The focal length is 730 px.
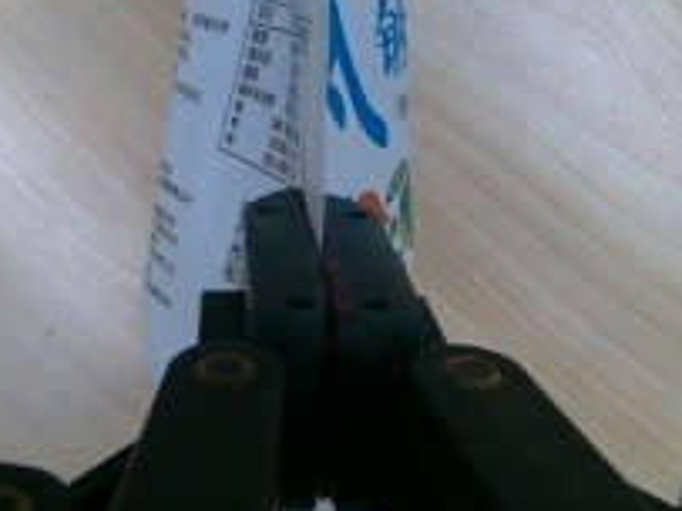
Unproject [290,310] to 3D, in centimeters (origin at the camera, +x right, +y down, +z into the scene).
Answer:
(-0.5, 0.6, 7.6)

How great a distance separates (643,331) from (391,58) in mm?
167

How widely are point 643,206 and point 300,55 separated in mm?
163

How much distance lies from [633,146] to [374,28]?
0.489ft

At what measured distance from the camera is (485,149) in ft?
0.725

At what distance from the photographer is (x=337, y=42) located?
9.8cm

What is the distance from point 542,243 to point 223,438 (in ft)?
0.603

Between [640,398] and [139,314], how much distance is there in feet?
0.519

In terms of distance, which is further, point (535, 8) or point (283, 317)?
point (535, 8)

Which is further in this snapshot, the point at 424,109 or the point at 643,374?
the point at 643,374

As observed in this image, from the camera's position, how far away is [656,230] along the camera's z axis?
0.233 metres

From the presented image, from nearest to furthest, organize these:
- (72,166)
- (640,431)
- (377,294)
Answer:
(377,294)
(72,166)
(640,431)

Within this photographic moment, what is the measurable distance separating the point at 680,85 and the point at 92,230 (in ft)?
0.582

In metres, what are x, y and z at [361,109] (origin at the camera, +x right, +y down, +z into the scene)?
(0.002, -0.020, 0.102)

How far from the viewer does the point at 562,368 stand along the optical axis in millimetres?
238

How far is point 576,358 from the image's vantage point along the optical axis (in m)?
0.238

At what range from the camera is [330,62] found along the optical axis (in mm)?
97

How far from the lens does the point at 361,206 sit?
0.100 m

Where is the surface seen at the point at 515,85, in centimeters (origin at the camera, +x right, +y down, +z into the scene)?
(5.0, -4.9, 21.8)

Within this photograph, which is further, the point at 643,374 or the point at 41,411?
the point at 643,374

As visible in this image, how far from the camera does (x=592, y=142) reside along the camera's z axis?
0.225 m

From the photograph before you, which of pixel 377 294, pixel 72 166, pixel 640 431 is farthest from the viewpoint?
pixel 640 431

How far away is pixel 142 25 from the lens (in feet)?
0.655
